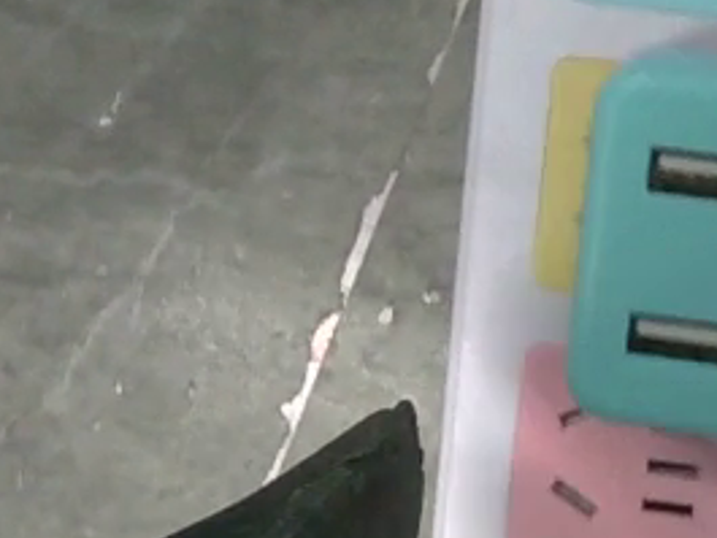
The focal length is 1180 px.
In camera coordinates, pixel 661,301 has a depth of 123 mm.
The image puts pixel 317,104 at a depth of 208 mm.
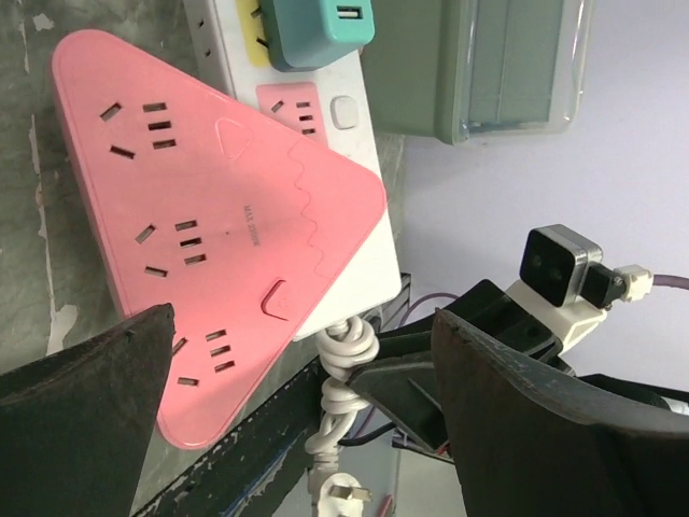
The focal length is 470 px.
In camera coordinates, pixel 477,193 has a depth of 747 mm.
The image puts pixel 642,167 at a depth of 659 mm.
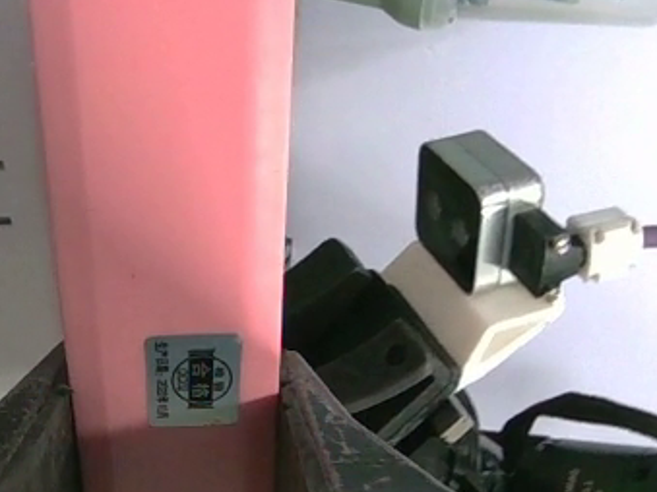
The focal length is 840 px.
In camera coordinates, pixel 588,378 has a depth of 734 mm.
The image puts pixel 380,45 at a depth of 679 mm.
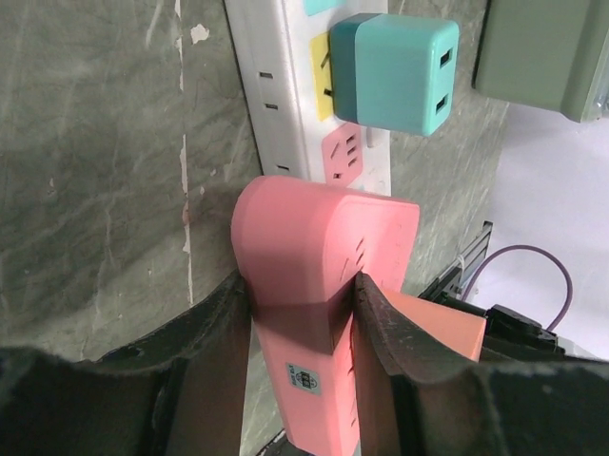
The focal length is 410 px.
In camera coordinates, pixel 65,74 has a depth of 122 mm.
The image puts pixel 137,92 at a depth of 141 mm.
